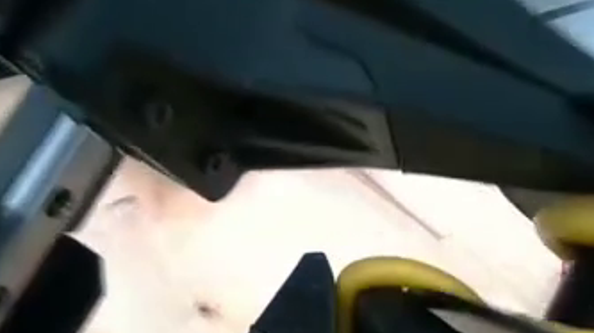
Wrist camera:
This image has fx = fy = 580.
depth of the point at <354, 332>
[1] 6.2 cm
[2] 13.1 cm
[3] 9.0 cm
[3] 9.0 cm
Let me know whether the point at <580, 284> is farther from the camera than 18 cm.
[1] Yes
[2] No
[2] No
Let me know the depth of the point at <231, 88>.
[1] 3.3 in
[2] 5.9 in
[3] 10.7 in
[1] 3.3 in
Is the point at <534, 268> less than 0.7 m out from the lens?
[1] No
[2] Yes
[2] Yes
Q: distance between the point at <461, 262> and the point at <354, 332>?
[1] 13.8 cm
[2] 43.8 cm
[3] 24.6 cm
[3] 24.6 cm
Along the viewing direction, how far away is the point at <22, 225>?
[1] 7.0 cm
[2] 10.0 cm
[2] 10.0 cm
